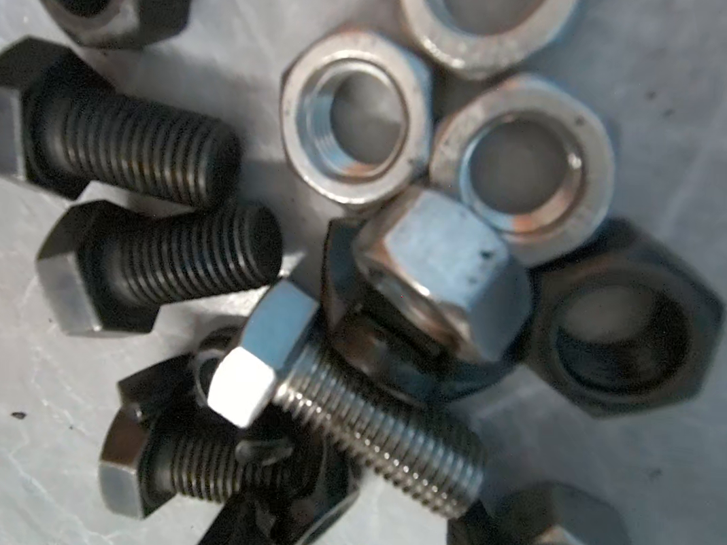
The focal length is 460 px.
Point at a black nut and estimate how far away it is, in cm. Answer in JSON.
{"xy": [628, 315], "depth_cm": 7.4}
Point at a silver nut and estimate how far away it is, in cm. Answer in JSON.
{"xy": [569, 536], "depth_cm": 8.1}
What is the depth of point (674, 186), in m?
0.07
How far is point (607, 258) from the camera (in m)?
0.06
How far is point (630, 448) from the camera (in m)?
0.08
